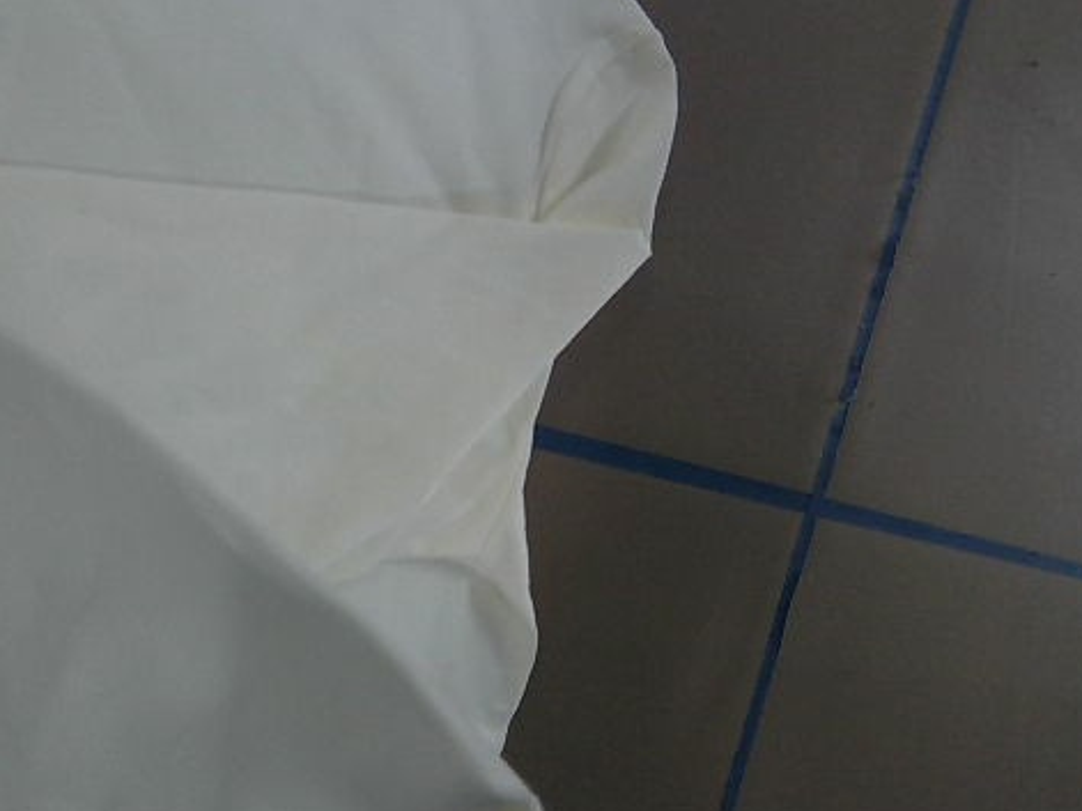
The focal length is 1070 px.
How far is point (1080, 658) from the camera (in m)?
0.721
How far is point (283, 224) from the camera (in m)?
0.363
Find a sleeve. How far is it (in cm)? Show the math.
Position in the image: (614, 116)
Edges: (550, 113), (671, 139)
Size in the image = √((671 - 550)² + (139 - 113)²) = 124 px
Physical size ≈ 5.0 cm
Distance from the camera = focal length · physical size / size in the image = 1070 · 5.0 / 124 = 43.1 cm
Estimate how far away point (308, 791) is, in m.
0.197
